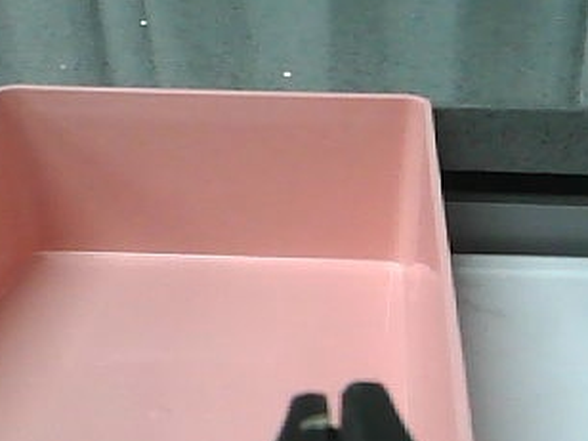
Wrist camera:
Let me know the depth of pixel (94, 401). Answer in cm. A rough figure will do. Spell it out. Forty-three centimetres
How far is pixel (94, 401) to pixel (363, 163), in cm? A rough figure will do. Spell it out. Nineteen centimetres
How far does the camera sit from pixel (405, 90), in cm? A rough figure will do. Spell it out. Fifty-four centimetres
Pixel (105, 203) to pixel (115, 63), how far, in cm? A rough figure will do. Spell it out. Ten centimetres
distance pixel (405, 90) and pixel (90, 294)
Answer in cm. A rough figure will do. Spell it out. Twenty-one centimetres
